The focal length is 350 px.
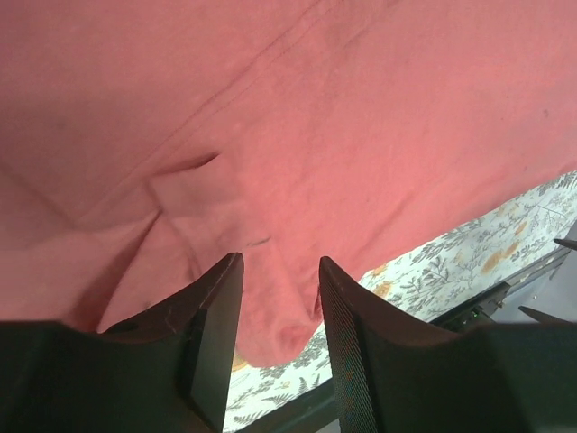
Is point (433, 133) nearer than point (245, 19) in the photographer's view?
No

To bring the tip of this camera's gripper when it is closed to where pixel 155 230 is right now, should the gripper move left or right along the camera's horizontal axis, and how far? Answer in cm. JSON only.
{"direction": "left", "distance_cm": 6.1}

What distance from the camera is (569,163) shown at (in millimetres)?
411

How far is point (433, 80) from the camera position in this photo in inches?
8.56

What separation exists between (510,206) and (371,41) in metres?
0.313

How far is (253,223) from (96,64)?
112 millimetres

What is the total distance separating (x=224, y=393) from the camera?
107mm

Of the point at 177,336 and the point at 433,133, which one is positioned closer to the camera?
the point at 177,336

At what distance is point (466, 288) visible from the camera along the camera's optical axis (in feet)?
1.524

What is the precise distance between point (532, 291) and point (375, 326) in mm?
757

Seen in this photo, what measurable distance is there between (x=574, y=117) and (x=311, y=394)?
0.399 metres

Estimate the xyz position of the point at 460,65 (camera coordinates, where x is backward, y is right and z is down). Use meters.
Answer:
(-0.223, 0.114, -0.098)

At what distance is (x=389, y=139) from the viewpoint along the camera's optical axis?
0.225 metres

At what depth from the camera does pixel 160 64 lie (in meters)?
0.132

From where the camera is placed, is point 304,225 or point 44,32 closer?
point 44,32

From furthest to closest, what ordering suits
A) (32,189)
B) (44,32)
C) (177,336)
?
(32,189)
(44,32)
(177,336)

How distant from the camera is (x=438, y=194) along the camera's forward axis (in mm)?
294

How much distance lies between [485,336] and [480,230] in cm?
41.0

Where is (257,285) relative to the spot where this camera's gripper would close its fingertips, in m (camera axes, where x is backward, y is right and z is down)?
(-0.088, -0.015, 0.026)

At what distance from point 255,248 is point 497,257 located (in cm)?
39.1

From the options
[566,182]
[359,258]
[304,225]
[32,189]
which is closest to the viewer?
[32,189]

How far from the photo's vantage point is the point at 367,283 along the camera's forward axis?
317mm

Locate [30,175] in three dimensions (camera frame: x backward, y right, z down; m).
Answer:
(-0.131, -0.094, -0.017)

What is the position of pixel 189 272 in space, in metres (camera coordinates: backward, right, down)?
(-0.201, -0.052, 0.030)

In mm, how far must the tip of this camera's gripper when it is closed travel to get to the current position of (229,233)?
59

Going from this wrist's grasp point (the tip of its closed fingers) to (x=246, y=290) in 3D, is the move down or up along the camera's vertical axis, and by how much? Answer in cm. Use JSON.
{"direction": "down", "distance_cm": 2.9}

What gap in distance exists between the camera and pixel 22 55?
113 mm
